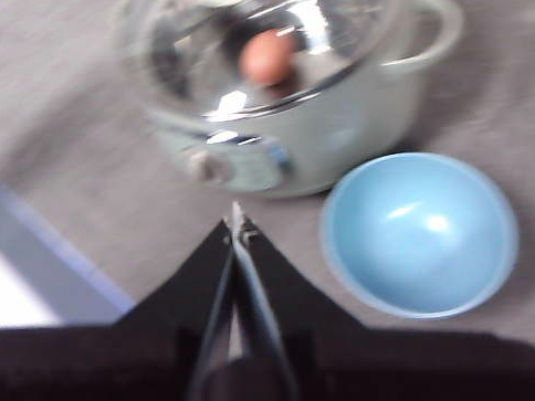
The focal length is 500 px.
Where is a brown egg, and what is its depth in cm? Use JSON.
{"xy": [265, 57], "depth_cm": 43.5}
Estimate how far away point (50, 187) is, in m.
0.553
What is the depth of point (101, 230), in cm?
49.6
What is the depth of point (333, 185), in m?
0.411
